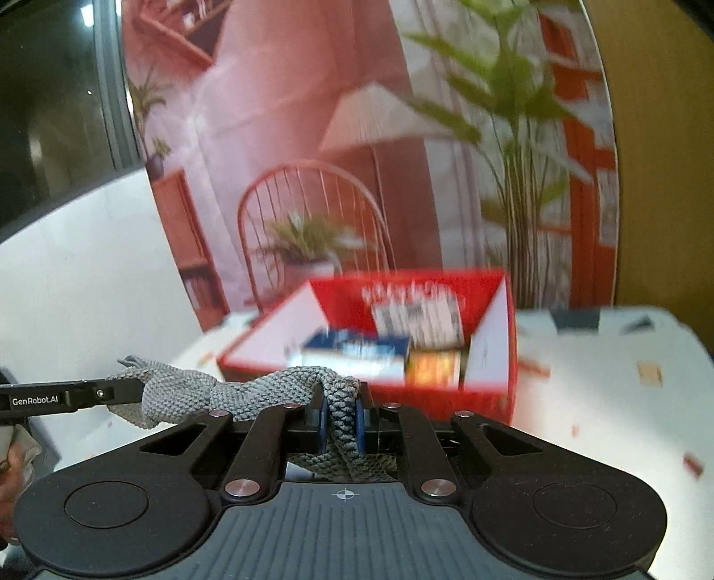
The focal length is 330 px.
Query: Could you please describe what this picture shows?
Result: A black gripper holds one part of a grey knitted cloth while another arm labelled GenRobot.AI holds its other end, with a red box of packaged items on a white table behind them and a backdrop showing a chair, a lamp and plants.
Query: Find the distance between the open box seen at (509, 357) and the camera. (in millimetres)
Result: About 259mm from the camera.
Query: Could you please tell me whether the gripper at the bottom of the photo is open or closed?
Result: Nearly closed, gripping grey fabric
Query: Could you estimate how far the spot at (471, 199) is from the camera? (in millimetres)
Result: It's about 606mm away.
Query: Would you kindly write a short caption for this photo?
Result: A gripper holds a grey knitted cloth in front of an open red box on a white table.
